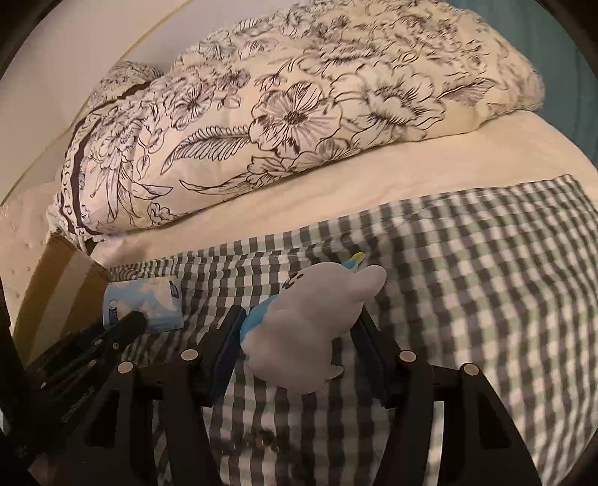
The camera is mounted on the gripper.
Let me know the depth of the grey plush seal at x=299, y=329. About 9cm
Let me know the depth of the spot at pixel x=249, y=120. About 23cm
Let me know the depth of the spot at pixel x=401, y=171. About 22cm
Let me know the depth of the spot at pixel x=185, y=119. About 24cm
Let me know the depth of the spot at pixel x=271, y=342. About 9cm
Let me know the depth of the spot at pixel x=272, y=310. About 10cm
